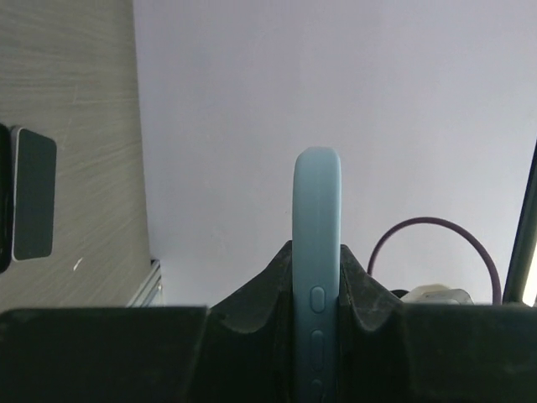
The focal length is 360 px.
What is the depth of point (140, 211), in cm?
76.0
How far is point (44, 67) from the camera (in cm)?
43.7
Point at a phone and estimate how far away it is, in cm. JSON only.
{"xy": [32, 146], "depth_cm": 40.8}
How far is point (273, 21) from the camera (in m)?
0.754
